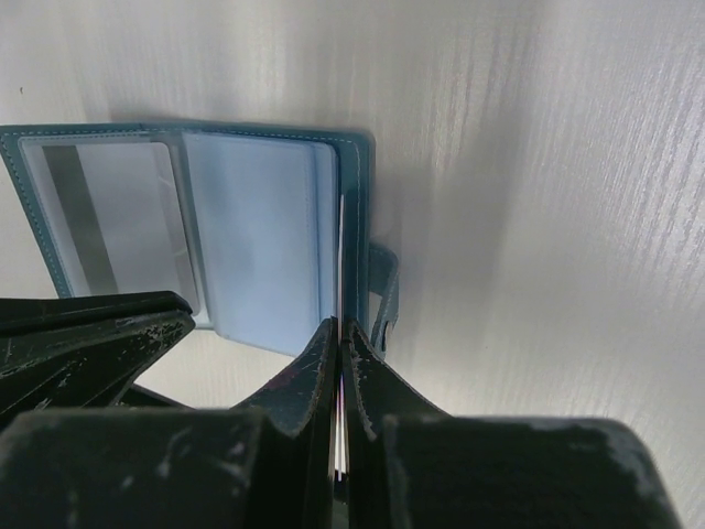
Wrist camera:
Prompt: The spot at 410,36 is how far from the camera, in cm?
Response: About 13.2 cm

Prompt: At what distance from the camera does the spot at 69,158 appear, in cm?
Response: About 17.4 cm

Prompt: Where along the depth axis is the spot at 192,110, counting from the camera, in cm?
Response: About 17.7 cm

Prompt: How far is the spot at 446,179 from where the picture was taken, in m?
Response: About 0.145 m

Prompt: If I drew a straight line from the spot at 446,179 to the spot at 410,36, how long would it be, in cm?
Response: About 4.5 cm

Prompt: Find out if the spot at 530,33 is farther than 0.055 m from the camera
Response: Yes

